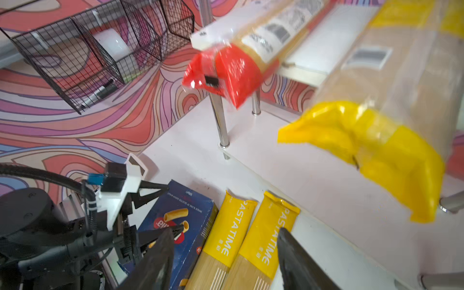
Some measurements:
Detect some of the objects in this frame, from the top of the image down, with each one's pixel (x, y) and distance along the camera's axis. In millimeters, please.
black wire basket: [85, 57]; 430 mm
red pasta bag: [233, 70]; 153 mm
yellow pasta bag: [225, 238]; 379 mm
yellow pasta bag: [256, 263]; 343 mm

